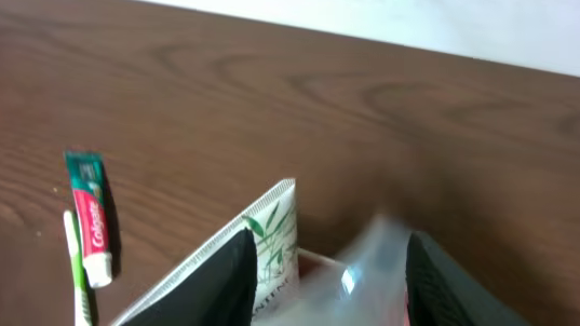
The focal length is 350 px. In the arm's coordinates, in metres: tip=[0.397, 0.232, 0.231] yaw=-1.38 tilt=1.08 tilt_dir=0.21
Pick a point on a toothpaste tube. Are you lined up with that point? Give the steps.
Toothpaste tube: at (83, 162)
Where the gripper would land if lowered straight down: below the image
Error right in the image: about -0.267 m
Error up in the image: about 0.162 m
Image right, in the arm's axes = (cos(yaw), sin(yaw)) = (cos(-1.38), sin(-1.38)) = (0.190, -0.982)
Image up, in the arm's axes = (-sin(yaw), cos(yaw)) = (0.982, 0.190)
Move = error right * image right + error up * image up = -0.267 * (0.190, -0.982) + 0.162 * (0.982, 0.190) = (0.108, 0.293) m
New position = tip + move = (0.397, 0.232) + (0.108, 0.293) = (0.505, 0.525) m
Length of the move = sqrt(0.108^2 + 0.293^2) = 0.312 m
Lined up (within 0.02 m)? 0.312 >= 0.02, so no
